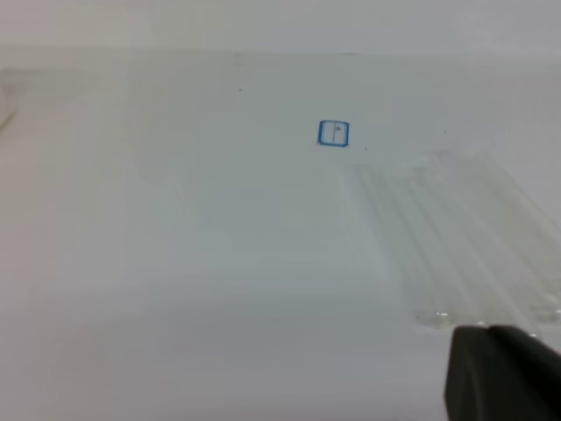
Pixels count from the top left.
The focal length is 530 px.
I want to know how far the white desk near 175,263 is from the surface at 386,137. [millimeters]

222 millimeters

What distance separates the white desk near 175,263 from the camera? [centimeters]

32.2 centimeters

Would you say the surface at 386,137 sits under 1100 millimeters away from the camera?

Yes

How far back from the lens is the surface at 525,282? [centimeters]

33.9 centimeters

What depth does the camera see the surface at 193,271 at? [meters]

0.318 meters

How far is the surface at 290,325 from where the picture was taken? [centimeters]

29.4 centimeters

